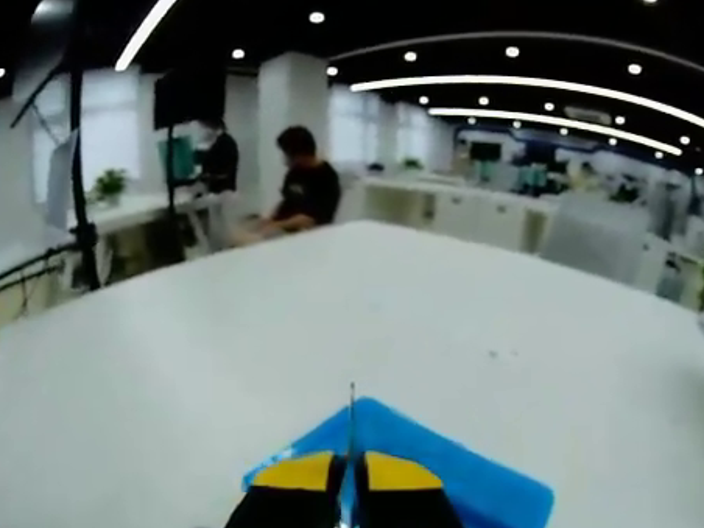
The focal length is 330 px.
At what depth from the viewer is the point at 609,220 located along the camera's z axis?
98.8 cm

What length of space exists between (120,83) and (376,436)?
463.0 cm

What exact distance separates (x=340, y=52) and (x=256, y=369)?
408.7 cm

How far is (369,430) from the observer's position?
0.239m

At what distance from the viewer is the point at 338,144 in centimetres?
501.6

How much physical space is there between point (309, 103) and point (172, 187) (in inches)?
93.77

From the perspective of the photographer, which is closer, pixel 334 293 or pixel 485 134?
pixel 334 293

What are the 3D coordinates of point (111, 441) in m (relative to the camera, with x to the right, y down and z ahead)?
(-0.234, 0.167, 0.221)

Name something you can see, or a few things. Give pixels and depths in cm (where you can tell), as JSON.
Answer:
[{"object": "tweezers", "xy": [351, 415]}, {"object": "container", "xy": [474, 491], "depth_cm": 18.1}]

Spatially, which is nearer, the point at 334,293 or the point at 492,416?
the point at 492,416

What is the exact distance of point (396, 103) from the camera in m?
5.445

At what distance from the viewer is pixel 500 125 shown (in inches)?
196.58

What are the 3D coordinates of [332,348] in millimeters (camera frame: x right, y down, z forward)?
(-25, 107, 410)

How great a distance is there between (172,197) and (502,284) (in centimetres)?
162.8

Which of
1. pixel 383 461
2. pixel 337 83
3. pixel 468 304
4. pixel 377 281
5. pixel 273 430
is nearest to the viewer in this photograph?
pixel 383 461

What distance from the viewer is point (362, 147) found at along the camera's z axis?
5267 mm

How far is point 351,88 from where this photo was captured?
15.712ft

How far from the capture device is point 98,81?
8.875 feet
